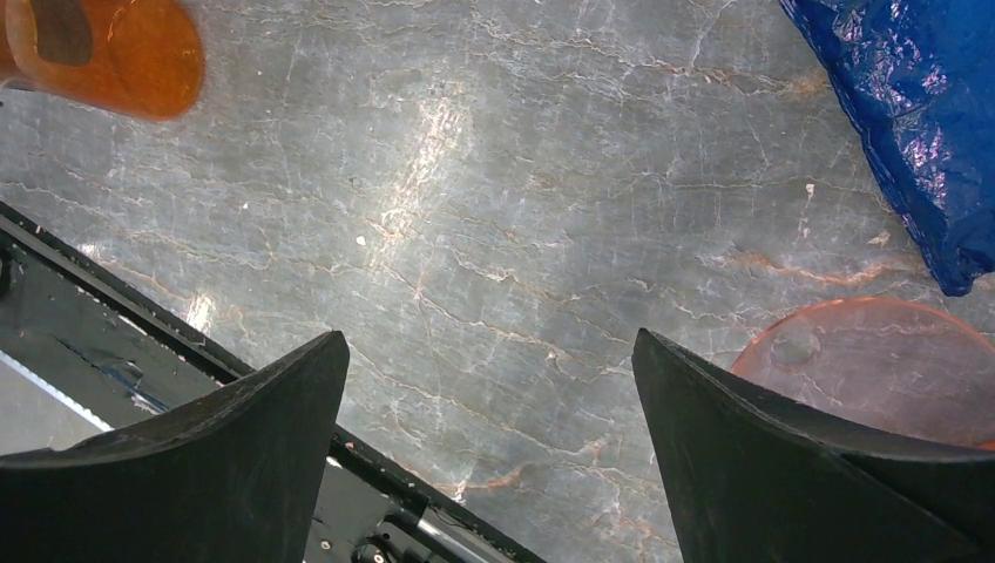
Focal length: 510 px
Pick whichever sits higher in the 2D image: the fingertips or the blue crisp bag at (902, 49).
The blue crisp bag at (902, 49) is higher in the 2D image.
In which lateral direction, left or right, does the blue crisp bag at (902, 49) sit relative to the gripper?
Compared with the jaws, the blue crisp bag at (902, 49) is off to the right.
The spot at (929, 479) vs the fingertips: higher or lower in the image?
In the image, the spot at (929, 479) appears lower than the fingertips.
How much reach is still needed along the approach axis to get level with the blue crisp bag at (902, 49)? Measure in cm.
Moving straight along its axis, the tool tip reaches the level of the blue crisp bag at (902, 49) after 14.3cm.
